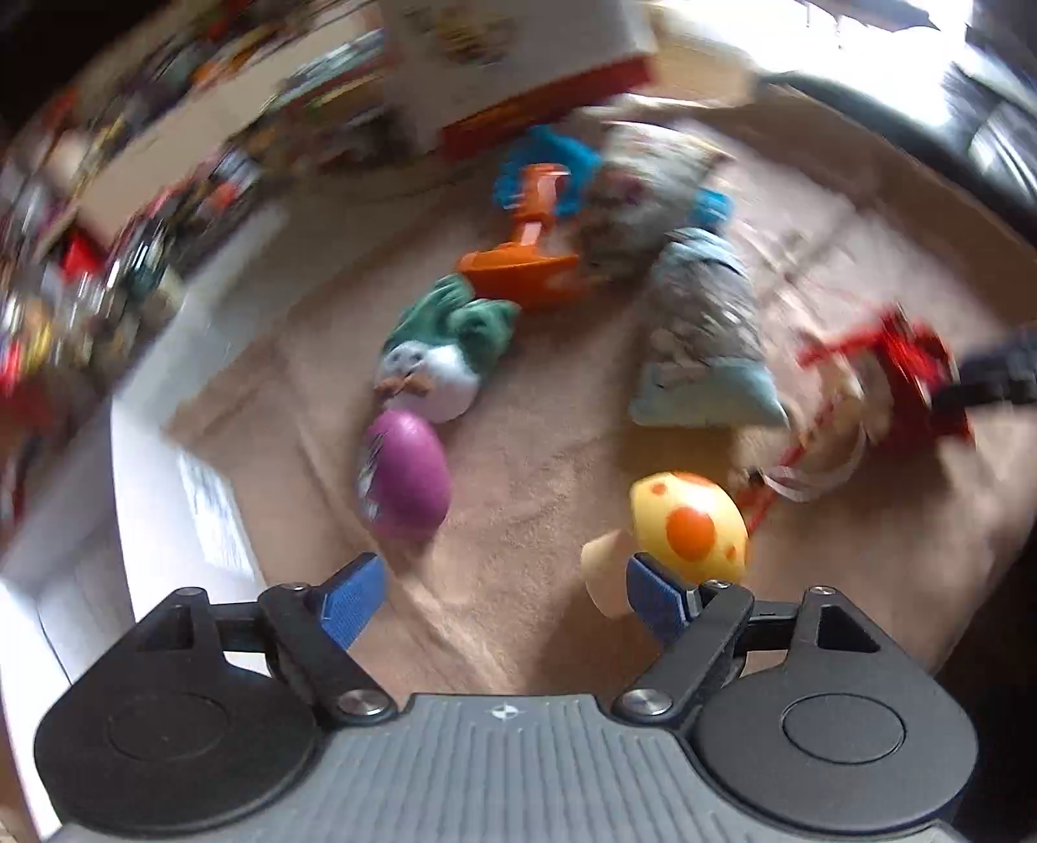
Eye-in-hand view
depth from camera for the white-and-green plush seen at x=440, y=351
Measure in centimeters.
24.4
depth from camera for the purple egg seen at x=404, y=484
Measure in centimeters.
22.0
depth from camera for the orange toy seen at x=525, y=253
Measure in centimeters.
28.5
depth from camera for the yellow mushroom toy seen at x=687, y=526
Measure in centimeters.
17.0
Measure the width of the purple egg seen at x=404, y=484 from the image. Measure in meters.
0.045
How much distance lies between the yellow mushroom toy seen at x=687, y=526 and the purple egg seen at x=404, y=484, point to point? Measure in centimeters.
12.5
